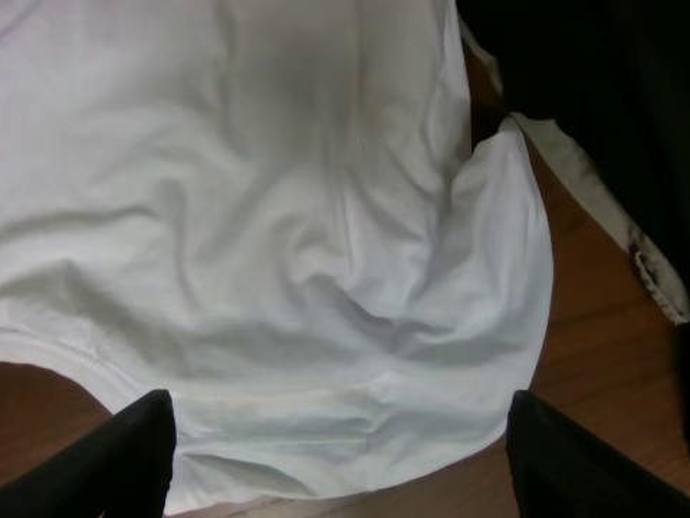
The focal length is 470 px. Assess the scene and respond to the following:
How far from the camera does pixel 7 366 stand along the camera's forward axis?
0.913ft

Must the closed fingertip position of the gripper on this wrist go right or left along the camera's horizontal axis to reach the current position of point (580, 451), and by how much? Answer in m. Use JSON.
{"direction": "right", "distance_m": 0.036}

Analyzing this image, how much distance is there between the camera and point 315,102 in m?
0.298

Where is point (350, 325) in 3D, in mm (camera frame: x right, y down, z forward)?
(3, 42, 294)

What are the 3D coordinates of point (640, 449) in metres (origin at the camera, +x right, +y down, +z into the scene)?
(0.192, 0.124, 0.303)

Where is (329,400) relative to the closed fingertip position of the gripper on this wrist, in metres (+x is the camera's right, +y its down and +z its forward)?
(-0.008, 0.054, 0.196)

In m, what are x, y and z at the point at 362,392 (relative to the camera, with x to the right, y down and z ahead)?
(0.011, 0.083, 0.293)

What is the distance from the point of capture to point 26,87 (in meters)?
0.285

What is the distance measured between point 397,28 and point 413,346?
0.676ft

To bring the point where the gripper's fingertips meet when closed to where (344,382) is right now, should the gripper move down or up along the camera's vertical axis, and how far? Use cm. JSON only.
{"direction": "down", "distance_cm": 4.2}

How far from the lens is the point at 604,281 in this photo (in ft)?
1.004

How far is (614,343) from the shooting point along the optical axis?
12.00 inches

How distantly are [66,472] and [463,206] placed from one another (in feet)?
0.896

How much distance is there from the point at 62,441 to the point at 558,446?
300mm

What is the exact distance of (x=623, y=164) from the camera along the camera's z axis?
27.0cm

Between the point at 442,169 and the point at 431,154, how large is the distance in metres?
0.011

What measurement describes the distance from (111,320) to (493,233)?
24.6 cm

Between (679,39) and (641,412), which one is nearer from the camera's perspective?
(679,39)

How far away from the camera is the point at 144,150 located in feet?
0.949

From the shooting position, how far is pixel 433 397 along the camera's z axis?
296 millimetres

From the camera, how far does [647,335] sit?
1.005 feet

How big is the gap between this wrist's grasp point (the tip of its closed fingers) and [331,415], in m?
0.206

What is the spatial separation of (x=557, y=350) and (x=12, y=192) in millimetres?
357
